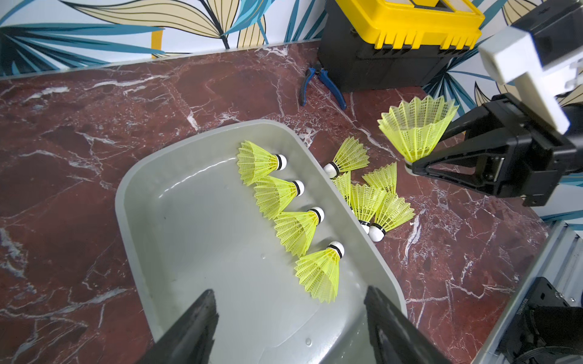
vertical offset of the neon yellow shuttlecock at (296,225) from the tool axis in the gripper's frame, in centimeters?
down: 9.8

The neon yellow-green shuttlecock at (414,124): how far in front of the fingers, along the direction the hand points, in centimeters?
16.2

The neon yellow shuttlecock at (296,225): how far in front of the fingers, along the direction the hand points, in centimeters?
17.4

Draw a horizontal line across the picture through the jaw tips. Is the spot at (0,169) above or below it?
above

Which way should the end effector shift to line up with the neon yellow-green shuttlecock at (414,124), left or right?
right

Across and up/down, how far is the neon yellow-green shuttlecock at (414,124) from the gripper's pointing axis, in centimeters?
right: 13.4, then up: 3.9

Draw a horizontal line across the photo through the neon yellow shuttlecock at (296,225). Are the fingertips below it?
yes

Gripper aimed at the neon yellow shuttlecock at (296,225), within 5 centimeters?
no

